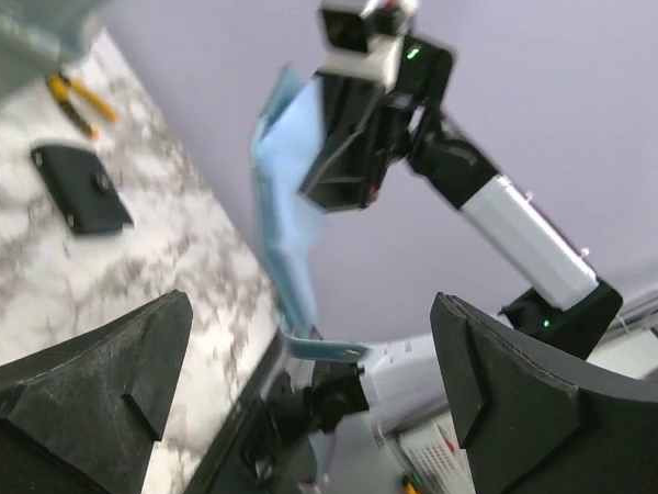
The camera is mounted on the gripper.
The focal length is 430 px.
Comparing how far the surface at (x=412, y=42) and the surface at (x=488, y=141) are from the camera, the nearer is the surface at (x=412, y=42).
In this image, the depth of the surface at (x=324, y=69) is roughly 33.9 cm.
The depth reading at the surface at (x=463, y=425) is 11.9 cm.
